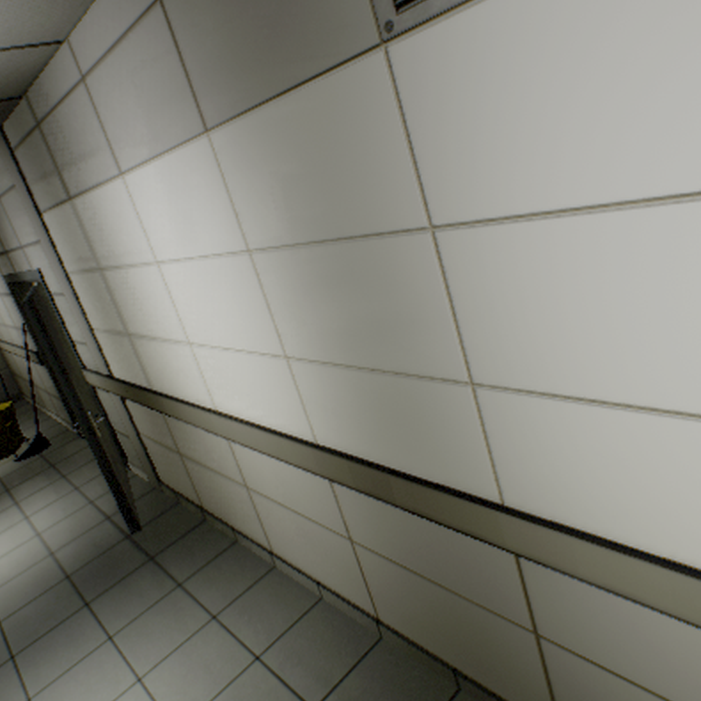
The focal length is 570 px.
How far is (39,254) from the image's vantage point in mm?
4907

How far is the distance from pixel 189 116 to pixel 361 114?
3.21ft

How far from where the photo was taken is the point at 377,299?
191 centimetres

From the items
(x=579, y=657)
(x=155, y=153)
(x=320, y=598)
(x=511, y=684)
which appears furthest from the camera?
(x=320, y=598)

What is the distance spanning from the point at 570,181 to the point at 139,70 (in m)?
1.96

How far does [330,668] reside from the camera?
2967 mm

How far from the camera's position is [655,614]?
167cm

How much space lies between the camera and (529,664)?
2222 mm

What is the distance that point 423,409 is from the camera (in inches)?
78.6

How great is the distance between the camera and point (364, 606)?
10.1ft

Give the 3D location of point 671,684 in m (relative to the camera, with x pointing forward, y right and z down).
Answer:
(1.74, 0.93, 0.96)

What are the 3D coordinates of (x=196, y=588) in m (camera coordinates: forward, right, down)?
(3.83, -1.03, 1.56)

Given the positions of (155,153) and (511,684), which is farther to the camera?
(155,153)

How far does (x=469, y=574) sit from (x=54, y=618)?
319cm

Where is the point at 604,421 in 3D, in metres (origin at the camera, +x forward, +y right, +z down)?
(1.49, 0.65, 0.18)

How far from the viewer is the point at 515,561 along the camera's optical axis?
201 cm

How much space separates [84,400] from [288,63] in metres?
3.62

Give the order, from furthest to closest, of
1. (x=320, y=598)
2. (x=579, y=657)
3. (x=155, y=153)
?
(x=320, y=598) > (x=155, y=153) > (x=579, y=657)

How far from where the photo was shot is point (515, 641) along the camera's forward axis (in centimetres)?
222

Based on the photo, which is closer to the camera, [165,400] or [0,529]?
[165,400]

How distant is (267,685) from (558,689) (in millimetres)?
1508

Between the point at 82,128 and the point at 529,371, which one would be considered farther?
the point at 82,128

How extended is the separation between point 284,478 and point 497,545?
144 centimetres
